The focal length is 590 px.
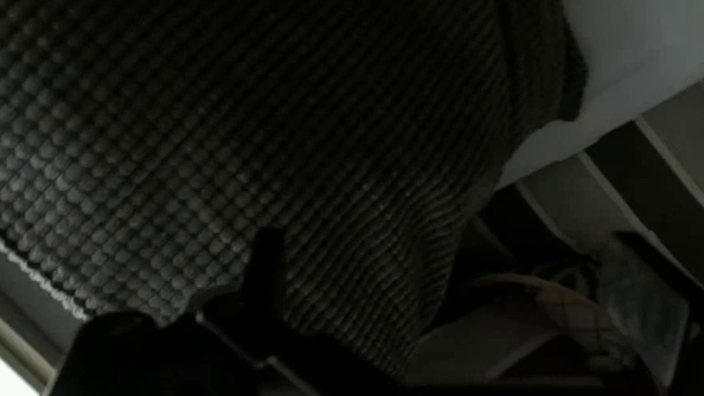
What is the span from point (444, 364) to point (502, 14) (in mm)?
410

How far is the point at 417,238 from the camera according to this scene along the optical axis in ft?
1.555

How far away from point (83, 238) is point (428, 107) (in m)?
0.273

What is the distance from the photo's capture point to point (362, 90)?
0.438m

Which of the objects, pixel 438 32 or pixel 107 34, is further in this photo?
pixel 438 32

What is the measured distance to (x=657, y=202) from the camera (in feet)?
2.479

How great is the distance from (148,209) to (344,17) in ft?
0.655

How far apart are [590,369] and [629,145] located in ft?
0.895

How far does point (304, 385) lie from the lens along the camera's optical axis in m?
0.087

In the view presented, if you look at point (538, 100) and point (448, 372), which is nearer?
point (538, 100)

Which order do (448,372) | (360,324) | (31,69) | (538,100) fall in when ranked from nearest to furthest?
(31,69), (360,324), (538,100), (448,372)

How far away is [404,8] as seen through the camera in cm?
47.1

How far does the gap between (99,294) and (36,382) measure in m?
0.367

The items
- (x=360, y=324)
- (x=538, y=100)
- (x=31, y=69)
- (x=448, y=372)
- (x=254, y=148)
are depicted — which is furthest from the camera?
(x=448, y=372)

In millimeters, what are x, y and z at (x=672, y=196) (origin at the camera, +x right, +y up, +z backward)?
(399, 2, -750)

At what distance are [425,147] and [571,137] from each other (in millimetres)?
336

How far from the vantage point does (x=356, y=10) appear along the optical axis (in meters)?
0.444

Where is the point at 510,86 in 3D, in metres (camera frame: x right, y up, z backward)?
(0.148, 0.105, -0.558)

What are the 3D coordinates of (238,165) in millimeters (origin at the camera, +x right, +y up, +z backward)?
(-76, 22, -391)

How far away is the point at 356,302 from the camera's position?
444 mm

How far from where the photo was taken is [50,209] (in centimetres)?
38.0

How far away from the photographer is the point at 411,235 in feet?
1.533

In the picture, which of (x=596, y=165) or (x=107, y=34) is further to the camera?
(x=596, y=165)
